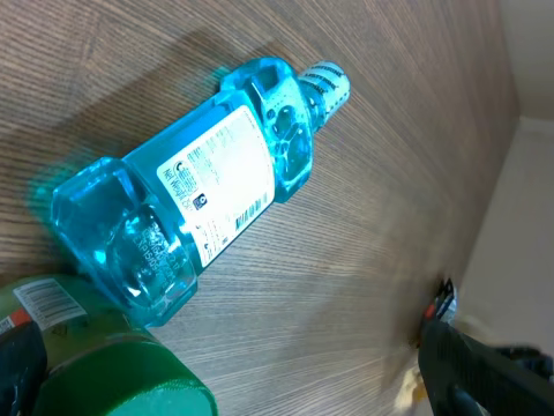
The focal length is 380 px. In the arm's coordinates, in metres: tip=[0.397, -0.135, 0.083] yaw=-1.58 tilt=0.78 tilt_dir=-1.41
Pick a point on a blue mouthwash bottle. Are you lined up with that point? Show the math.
Blue mouthwash bottle: at (155, 208)
Where the gripper would land if lowered vertically: (109, 257)
Error right in the picture ≈ 0.020 m
Error up in the picture ≈ 0.015 m
Picture right, in the arm's axes = (cos(yaw), sin(yaw)) = (cos(-1.58), sin(-1.58)) = (-0.009, -1.000)
Picture up, in the arm's axes = (-sin(yaw), cos(yaw)) = (1.000, -0.009)
Move = error right · picture right + error up · picture up = 0.020 · (-0.009, -1.000) + 0.015 · (1.000, -0.009) = (0.015, -0.020) m
Target = tip + move = (0.397, -0.135) + (0.015, -0.020) = (0.412, -0.155) m
Length of the move = √(0.015² + (-0.020)²) = 0.025 m
Lined up (within 0.02 m)? 0.025 ≥ 0.02, so no
